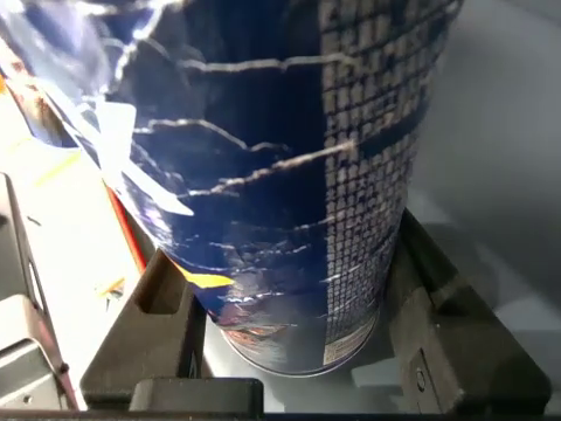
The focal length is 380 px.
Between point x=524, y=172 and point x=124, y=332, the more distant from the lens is point x=524, y=172.
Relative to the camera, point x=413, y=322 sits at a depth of 93 millimetres.
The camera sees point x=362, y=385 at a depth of 155 millimetres.
